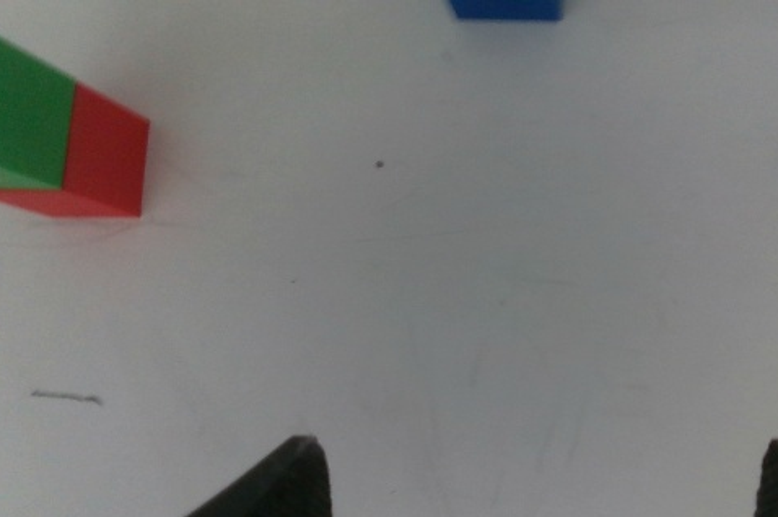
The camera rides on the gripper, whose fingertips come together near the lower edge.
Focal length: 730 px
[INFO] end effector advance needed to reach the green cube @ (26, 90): 18.5cm
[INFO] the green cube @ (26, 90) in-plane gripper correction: left by 18.7cm; up by 4.9cm
